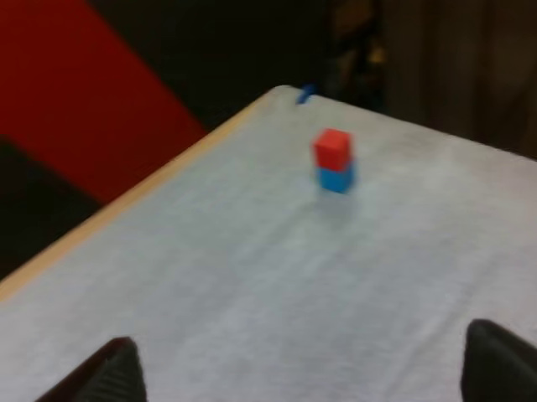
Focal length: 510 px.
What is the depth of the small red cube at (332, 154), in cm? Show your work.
Physical size: about 5.5 cm
Endpoints: (332, 129), (332, 170)
Size in pixels = 170 - 129 = 41 px
Depth = focal length * physical size / size in pixels = 510 * 5.5 / 41 = 68.4 cm
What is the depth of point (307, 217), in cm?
68.4
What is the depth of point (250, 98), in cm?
132.8
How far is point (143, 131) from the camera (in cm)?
112.4
